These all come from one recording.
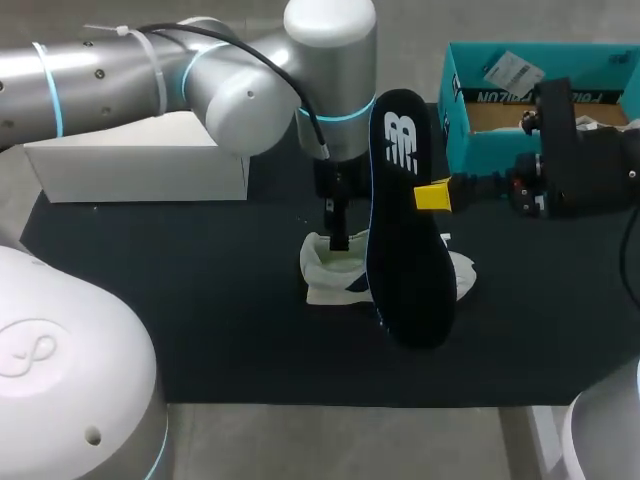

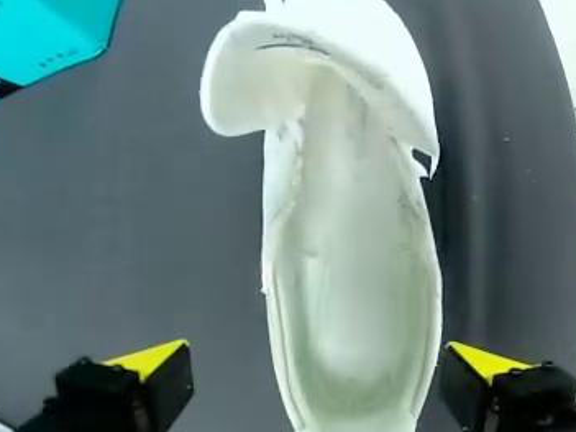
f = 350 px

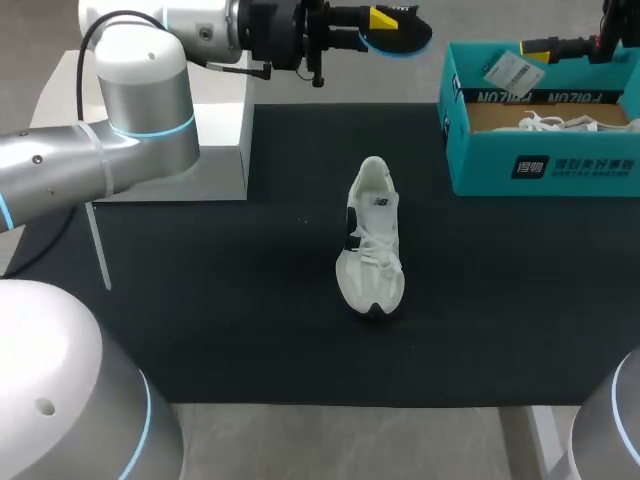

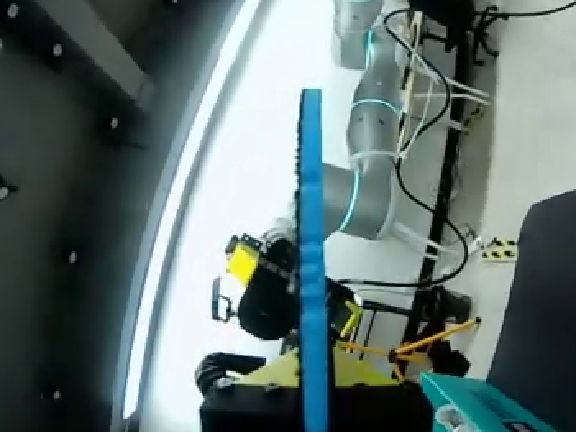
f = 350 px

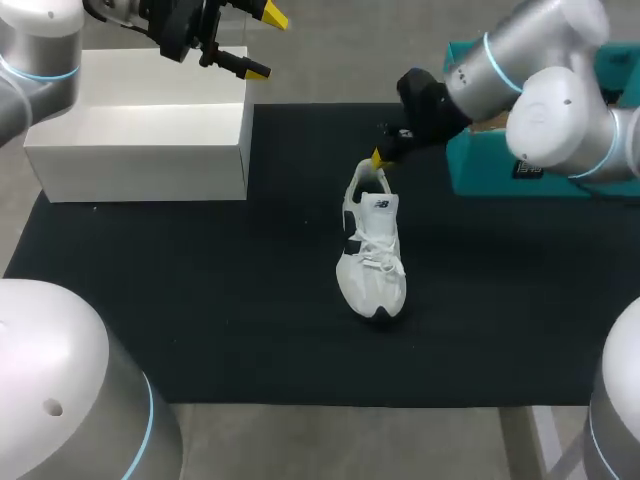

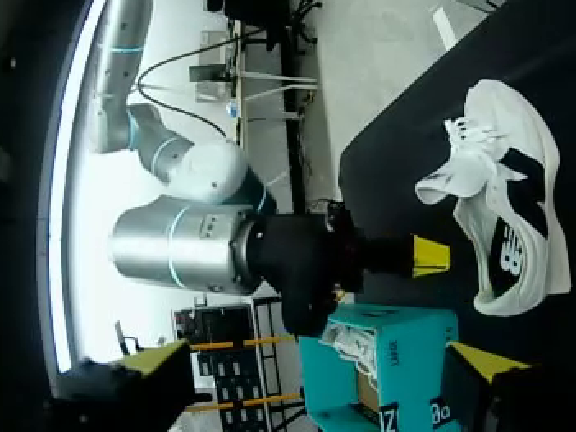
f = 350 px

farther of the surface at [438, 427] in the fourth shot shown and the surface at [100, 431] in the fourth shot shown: the surface at [100, 431] in the fourth shot shown
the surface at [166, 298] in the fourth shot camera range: 322 centimetres
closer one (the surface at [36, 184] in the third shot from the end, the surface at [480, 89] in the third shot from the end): the surface at [36, 184] in the third shot from the end
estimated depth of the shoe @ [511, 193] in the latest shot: 30 centimetres
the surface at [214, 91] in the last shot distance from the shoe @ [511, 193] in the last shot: 359 centimetres
